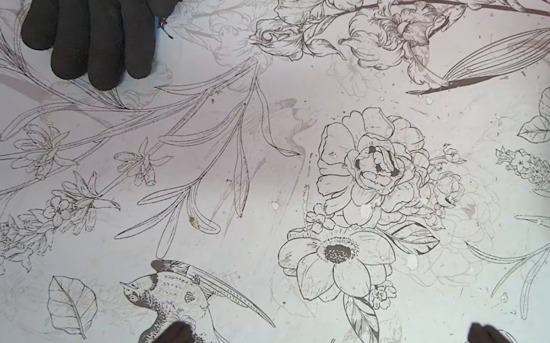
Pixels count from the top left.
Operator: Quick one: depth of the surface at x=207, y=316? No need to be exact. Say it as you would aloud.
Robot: Two hundred ninety-four millimetres
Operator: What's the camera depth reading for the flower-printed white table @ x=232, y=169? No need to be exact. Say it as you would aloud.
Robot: Three hundred twelve millimetres
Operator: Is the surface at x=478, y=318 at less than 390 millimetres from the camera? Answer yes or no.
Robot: Yes
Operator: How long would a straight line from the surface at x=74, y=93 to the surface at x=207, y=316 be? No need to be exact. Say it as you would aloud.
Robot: Two hundred fourteen millimetres
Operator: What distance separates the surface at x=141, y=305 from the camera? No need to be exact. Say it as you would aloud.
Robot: Two hundred ninety-nine millimetres
